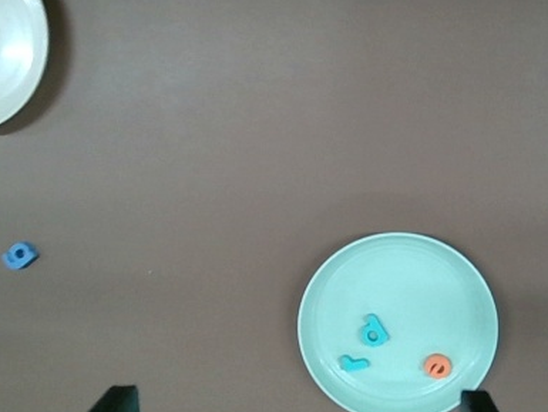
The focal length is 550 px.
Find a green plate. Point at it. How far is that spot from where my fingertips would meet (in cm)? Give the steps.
Where the fingertips would meet: at (304, 402), depth ≈ 16.4 cm
Green plate: at (427, 298), depth ≈ 56.1 cm
Forward = object depth − fingertip depth = 56.1 − 16.4 = 39.7 cm
Right of the fingertips ≈ 9.9 cm
Down from the fingertips ≈ 3.9 cm
Distance = √(forward² + right² + down²) = √(39.7² + 9.9² + 3.9²) = 41.1 cm
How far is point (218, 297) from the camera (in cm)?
58.8
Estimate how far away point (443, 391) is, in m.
0.56
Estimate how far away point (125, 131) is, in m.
0.57
